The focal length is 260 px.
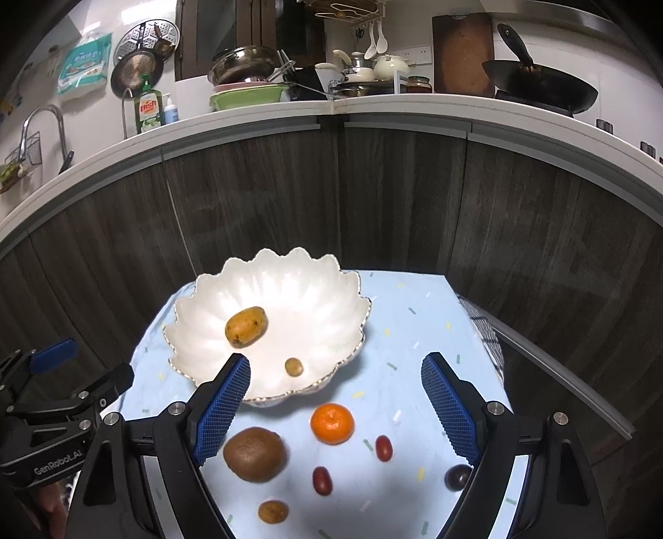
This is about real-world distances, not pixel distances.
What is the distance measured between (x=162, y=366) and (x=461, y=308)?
48.0cm

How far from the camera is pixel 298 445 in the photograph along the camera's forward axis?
0.24 metres

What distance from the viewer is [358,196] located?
0.63 meters

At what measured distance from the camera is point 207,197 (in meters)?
0.50

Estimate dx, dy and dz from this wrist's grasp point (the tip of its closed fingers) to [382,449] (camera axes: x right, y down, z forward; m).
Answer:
(0.047, 0.127, 0.089)

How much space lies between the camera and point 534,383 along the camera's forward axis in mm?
370

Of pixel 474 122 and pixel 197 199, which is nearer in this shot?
pixel 474 122

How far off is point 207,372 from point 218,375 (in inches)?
9.47

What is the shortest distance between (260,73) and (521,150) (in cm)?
86.7

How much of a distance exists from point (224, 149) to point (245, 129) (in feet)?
0.21

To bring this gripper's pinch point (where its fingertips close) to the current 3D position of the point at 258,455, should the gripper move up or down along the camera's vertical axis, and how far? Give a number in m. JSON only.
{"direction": "down", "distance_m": 0.118}

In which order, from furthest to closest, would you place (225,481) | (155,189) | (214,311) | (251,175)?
(251,175), (155,189), (214,311), (225,481)

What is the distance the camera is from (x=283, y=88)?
663 mm

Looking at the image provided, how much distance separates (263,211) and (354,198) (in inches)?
9.45

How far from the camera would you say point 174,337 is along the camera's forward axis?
0.956 ft

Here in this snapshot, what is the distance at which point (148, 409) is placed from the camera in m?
0.25

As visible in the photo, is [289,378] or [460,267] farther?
[460,267]

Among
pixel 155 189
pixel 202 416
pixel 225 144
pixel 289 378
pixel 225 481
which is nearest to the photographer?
pixel 202 416

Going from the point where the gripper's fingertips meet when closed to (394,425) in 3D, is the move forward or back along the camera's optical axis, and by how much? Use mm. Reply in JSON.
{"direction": "forward", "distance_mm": 120}

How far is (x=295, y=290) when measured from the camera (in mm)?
425

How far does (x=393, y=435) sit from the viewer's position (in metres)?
0.24

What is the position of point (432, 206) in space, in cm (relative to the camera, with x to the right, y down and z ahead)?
(19.1, -15.6, 45.5)

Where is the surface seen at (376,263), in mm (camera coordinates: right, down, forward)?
(113, -64, 678)

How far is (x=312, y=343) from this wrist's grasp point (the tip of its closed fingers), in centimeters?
22.7

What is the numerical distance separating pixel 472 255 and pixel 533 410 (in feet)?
1.23

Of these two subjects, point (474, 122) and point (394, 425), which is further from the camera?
point (474, 122)

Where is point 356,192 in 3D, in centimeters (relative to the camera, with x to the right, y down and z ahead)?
(5.7, -24.5, 63.0)
